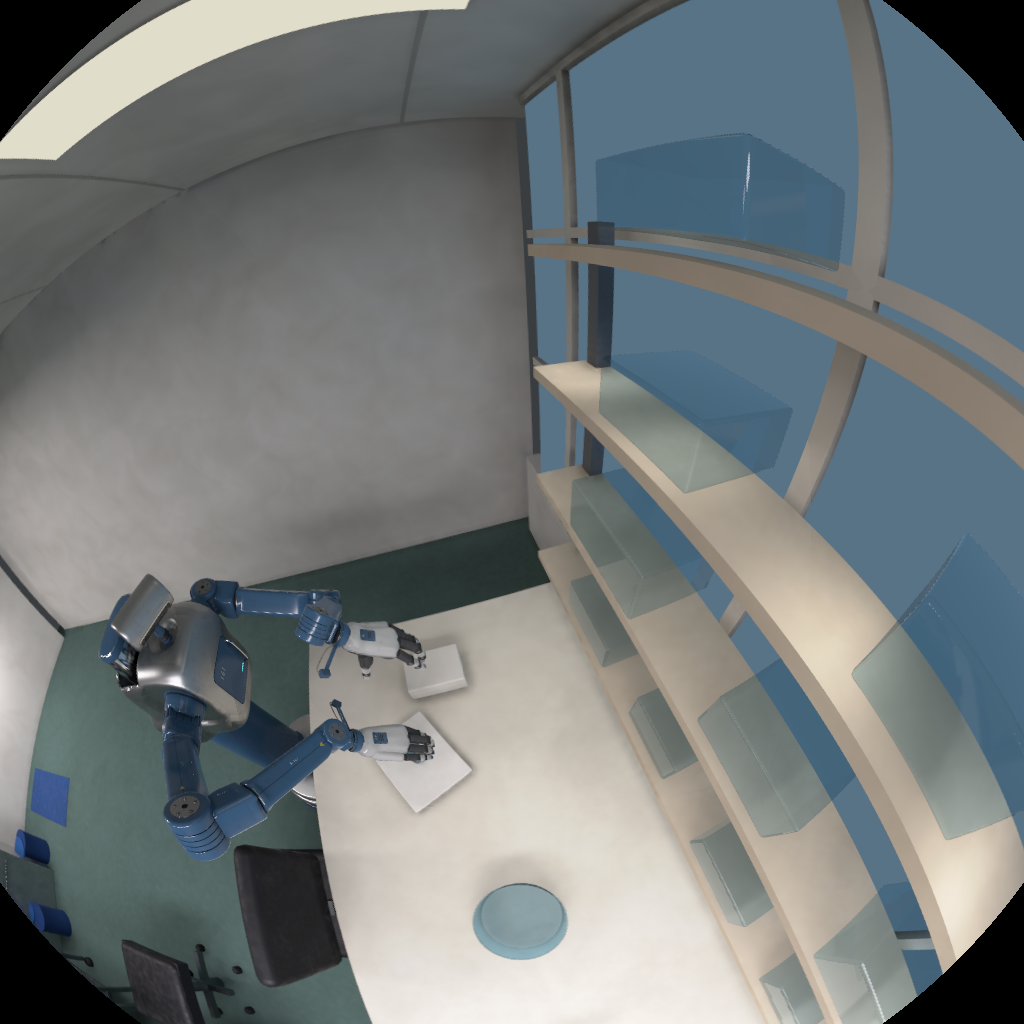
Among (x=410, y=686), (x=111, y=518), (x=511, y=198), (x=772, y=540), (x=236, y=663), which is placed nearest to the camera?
(x=772, y=540)

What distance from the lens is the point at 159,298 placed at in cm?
129.8

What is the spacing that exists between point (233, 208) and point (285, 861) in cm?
288.0

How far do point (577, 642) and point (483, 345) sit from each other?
1819mm

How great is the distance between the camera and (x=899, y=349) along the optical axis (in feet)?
0.570

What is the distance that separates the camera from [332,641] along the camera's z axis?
0.813 meters

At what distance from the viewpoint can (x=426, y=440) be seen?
8.370 ft

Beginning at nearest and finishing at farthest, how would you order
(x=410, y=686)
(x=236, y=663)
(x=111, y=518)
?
(x=236, y=663) → (x=410, y=686) → (x=111, y=518)

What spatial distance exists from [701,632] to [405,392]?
2.138 metres

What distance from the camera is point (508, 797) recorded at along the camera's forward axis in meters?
0.998

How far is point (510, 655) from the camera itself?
4.653 feet

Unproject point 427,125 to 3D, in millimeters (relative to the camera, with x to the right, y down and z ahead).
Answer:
(-457, -2089, 1260)

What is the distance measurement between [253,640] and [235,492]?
1153 mm

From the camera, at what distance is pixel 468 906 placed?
2.309 feet

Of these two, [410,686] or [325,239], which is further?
[325,239]

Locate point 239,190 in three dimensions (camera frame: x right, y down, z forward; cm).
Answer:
(-147.4, -173.9, 114.3)

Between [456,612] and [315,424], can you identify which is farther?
[315,424]

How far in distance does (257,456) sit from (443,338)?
1.485 m

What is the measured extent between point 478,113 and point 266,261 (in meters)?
1.382

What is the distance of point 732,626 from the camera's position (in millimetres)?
863

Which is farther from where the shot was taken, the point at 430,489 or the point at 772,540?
the point at 430,489

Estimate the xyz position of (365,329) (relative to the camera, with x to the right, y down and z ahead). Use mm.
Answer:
(-862, -1073, 1952)

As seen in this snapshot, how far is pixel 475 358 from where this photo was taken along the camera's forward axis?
228.7cm
